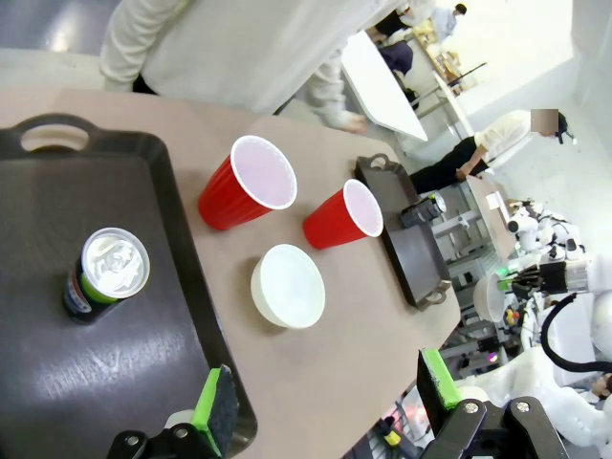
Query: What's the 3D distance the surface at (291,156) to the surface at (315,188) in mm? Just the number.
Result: 77
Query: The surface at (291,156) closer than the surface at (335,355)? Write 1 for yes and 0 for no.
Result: 0
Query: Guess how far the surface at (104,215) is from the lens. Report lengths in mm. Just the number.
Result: 342
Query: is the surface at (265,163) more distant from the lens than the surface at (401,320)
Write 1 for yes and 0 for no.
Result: 0
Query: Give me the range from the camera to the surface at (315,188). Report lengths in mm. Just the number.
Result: 657
